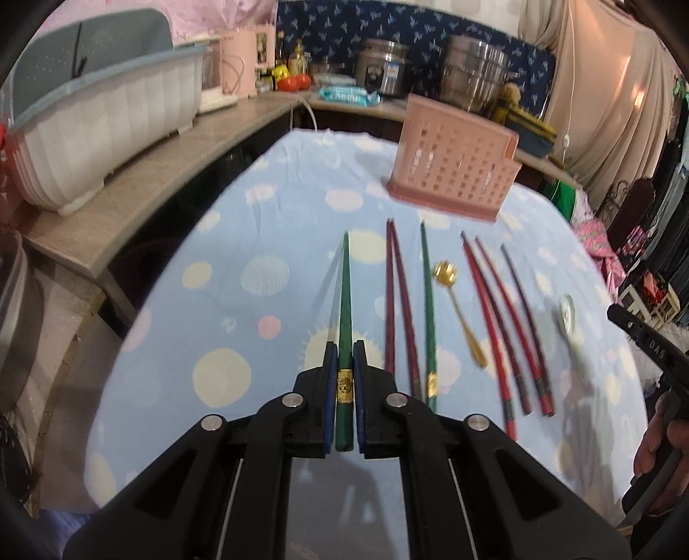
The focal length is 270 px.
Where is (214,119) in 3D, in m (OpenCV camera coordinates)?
(-0.291, -0.357, 0.459)

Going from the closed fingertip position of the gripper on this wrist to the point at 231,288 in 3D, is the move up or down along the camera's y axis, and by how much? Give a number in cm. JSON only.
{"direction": "up", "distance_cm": 2.6}

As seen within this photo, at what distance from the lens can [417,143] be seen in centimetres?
30.0

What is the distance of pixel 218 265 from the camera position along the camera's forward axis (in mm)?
242

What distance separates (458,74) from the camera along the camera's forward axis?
71.0 cm

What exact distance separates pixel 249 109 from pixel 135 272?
0.47m

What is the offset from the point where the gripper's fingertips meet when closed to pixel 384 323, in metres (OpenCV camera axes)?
(0.035, 0.004, 0.095)

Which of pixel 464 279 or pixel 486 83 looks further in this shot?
pixel 486 83

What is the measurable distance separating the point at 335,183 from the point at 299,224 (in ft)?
0.35

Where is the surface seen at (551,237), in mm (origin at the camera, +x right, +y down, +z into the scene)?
(397, -81, 391)

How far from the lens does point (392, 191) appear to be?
1.197 feet

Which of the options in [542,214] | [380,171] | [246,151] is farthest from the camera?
[246,151]

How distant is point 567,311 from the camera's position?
266mm

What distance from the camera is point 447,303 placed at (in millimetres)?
250

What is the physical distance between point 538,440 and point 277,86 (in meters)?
1.16

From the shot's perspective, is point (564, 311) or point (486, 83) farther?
point (486, 83)

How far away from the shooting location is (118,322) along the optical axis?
0.28 metres

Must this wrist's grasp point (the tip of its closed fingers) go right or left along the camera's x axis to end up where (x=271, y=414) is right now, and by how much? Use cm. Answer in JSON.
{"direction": "left", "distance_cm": 2.0}

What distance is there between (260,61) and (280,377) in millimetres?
881

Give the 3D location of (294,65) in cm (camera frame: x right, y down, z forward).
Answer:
(-22.7, -97.2, 89.6)

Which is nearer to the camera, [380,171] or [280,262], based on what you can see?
[280,262]

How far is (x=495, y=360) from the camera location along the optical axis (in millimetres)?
210

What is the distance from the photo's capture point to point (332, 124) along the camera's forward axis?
825 millimetres

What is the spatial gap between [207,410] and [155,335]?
0.279 ft

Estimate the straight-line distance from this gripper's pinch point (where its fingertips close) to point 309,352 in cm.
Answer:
7.7

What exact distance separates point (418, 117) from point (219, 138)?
32.1 centimetres

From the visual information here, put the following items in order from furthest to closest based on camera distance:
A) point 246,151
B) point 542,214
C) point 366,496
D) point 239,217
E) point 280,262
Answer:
1. point 246,151
2. point 542,214
3. point 239,217
4. point 280,262
5. point 366,496
